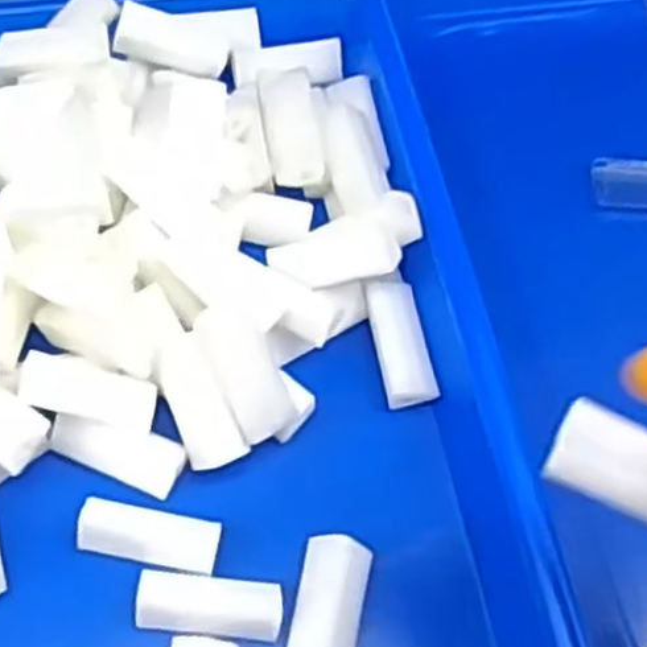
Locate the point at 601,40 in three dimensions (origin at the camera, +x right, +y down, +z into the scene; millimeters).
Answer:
(124, -128, 478)

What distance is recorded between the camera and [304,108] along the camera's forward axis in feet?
1.30

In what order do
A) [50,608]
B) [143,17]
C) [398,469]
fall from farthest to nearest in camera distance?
[143,17], [398,469], [50,608]

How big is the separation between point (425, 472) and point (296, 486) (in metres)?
0.05

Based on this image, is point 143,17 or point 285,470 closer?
point 285,470

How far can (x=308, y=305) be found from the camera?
13.95 inches

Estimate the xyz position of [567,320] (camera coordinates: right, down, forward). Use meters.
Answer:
(0.091, -0.001, 0.398)

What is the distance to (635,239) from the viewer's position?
0.41 m

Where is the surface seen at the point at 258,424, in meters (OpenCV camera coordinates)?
(-0.022, 0.034, 0.340)

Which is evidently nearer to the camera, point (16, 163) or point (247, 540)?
point (247, 540)

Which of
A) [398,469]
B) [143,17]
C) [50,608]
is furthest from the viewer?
[143,17]

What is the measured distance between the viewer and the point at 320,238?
0.37 meters

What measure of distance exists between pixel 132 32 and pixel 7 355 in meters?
0.15

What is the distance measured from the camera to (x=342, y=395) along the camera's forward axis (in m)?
0.37

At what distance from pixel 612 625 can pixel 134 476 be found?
0.527 feet

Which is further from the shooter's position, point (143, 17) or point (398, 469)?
point (143, 17)

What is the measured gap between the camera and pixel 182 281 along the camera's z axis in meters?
0.34

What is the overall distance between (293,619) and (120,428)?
0.278ft

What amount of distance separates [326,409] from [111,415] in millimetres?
77

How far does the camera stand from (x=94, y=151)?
0.36m

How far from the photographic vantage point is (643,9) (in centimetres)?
47.4

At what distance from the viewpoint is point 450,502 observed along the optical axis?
0.36 m

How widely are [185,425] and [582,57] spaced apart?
0.866ft
